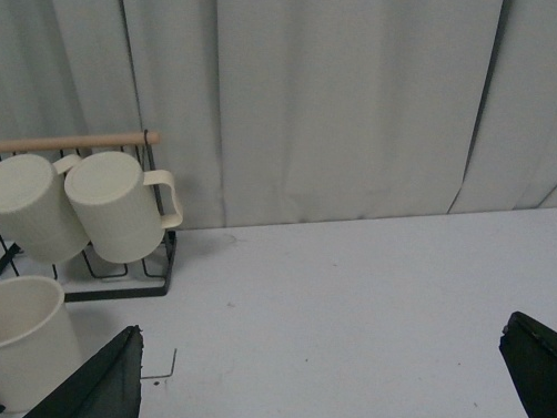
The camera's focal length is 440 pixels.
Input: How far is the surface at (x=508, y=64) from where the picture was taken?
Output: 533 millimeters
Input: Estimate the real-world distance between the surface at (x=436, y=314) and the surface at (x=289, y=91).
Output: 305 millimeters
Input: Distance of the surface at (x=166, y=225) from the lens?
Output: 490 millimeters
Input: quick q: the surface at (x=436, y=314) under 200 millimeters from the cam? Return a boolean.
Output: False
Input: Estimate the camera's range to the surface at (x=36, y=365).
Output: 349 millimeters
